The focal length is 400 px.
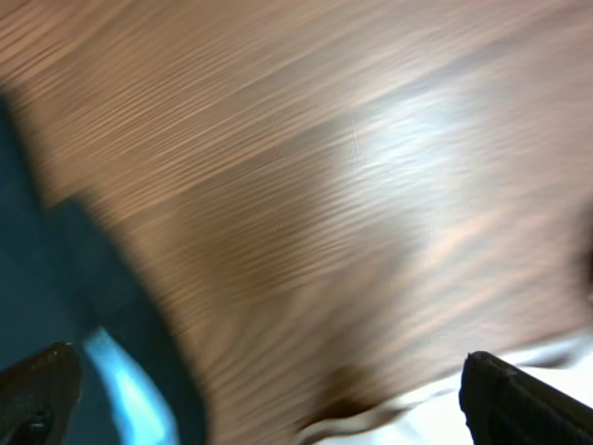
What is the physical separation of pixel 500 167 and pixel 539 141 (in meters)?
0.025

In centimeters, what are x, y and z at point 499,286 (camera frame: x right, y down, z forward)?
(12.4, 3.9, 25.3)

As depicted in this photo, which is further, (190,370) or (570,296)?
(190,370)

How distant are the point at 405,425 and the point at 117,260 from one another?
225mm

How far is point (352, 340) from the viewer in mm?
267

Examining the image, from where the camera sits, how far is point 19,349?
278mm

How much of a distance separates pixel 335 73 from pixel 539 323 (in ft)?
0.649

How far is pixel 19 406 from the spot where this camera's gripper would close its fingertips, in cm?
5.1

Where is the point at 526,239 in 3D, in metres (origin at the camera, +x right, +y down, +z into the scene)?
(0.138, 0.010, 0.248)

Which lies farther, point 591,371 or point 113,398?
point 113,398

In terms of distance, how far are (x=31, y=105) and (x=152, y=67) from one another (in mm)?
98

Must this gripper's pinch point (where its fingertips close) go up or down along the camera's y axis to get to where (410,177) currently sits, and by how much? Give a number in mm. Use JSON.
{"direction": "up", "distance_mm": 62}

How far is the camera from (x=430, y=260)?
256 mm

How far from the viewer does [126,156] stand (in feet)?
0.895

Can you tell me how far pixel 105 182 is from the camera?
0.277m

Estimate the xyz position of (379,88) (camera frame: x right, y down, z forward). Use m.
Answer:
(0.051, -0.082, 0.249)

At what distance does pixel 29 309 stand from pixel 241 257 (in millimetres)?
158

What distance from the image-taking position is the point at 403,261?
25.8 cm

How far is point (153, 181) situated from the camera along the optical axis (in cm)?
27.2

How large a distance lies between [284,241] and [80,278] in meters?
0.143

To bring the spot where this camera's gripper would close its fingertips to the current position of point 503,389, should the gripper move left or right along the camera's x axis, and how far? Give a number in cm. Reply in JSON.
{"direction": "right", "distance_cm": 4.7}

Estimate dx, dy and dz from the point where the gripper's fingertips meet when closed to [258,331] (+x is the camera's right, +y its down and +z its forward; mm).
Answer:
(-20, 41, 179)

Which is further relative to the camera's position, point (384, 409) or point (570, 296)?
point (384, 409)

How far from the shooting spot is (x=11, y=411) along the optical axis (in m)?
0.069

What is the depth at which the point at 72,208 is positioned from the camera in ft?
0.895
